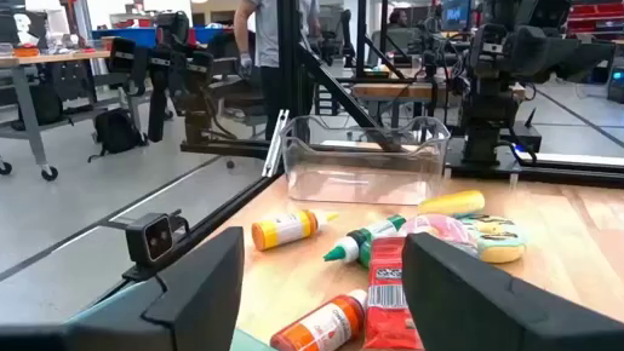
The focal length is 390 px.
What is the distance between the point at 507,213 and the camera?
1.891 feet

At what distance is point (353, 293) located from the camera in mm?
352

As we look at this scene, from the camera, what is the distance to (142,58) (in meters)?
0.719

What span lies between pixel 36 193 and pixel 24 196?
9.2 centimetres

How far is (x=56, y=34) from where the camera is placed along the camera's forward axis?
354.0 centimetres

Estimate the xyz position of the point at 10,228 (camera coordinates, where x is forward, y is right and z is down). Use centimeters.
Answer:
(240.7, -194.8, 34.0)

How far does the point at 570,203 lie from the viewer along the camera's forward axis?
606 mm

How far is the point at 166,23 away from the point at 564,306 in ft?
2.793

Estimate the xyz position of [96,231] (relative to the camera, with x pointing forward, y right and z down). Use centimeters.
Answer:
(239.2, -136.0, 35.5)

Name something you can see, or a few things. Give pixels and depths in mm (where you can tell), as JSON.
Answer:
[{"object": "red packet", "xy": [389, 306], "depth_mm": 312}, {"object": "red bottle", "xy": [320, 323], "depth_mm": 310}, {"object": "person", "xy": [265, 19]}]

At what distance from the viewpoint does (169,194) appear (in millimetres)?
2922

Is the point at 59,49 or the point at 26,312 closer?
the point at 26,312

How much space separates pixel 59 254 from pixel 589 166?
241.8 centimetres

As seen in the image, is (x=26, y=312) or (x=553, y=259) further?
(x=26, y=312)

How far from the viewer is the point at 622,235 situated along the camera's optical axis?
511mm

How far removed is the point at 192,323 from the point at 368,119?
2.376 ft

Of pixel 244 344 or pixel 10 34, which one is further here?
pixel 10 34

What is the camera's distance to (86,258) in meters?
2.092
